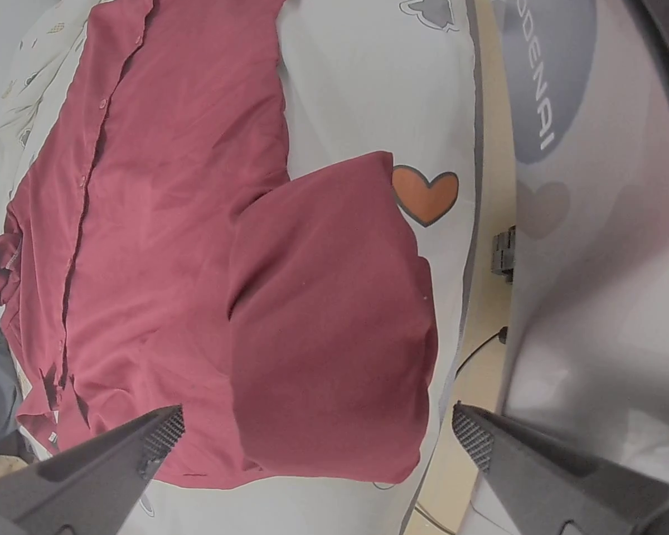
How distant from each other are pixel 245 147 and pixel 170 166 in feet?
0.24

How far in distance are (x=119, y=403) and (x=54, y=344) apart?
16.4 cm

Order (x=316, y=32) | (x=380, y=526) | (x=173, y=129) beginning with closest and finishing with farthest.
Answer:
1. (x=380, y=526)
2. (x=316, y=32)
3. (x=173, y=129)

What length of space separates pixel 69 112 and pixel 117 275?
0.36 metres

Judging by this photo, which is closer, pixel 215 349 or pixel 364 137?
pixel 215 349

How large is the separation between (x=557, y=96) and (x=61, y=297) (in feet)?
1.31

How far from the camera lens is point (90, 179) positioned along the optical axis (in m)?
0.24

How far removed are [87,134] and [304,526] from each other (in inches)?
16.83

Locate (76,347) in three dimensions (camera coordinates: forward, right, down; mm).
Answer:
(215, -252, 79)

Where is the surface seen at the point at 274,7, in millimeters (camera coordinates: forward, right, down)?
(167, -41, -193)

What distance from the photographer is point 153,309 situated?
17.1 cm

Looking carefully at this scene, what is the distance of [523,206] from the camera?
0.09 meters

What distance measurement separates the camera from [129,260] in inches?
7.69

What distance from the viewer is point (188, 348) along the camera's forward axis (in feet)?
0.39

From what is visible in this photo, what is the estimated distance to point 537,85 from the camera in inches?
2.70

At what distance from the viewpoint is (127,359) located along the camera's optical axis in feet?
0.57

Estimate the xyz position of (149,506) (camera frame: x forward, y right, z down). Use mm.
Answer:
(174, -156, 208)

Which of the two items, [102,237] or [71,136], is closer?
[102,237]

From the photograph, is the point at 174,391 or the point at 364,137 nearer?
the point at 174,391

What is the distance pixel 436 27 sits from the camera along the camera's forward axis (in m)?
0.15

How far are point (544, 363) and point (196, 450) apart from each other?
0.587 ft

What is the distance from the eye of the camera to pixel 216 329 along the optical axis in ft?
0.39

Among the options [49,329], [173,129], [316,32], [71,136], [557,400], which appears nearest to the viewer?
[557,400]
